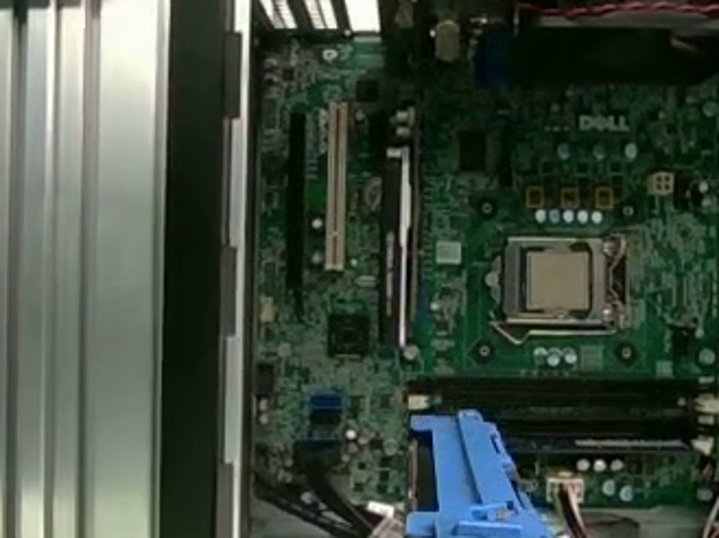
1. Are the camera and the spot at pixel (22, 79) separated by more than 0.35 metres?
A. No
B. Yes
B.
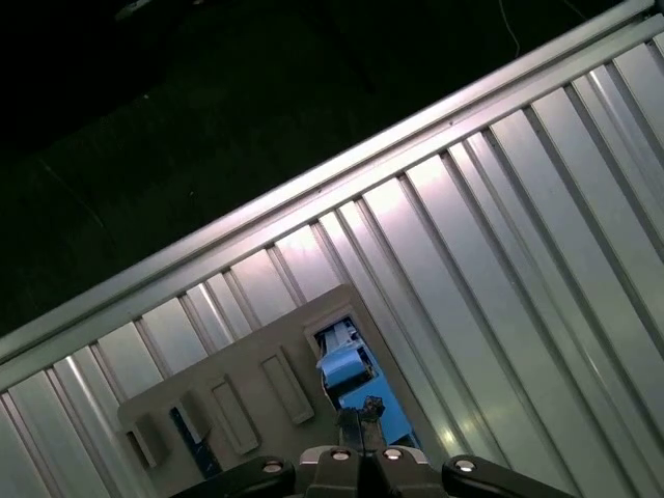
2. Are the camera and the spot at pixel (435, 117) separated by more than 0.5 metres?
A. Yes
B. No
B.
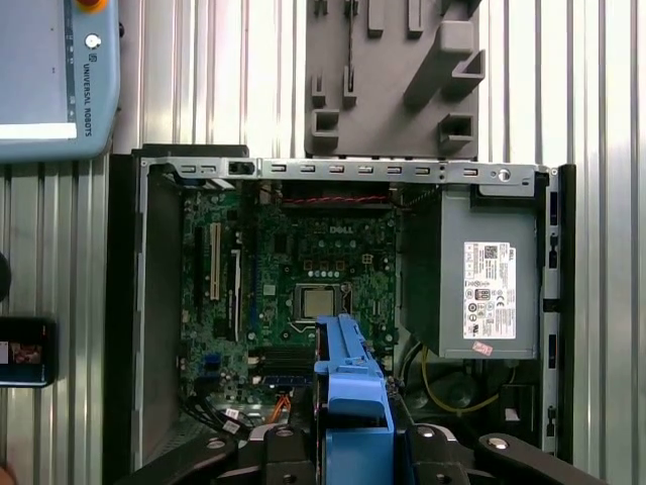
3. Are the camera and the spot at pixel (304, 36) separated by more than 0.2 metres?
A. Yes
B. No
A.
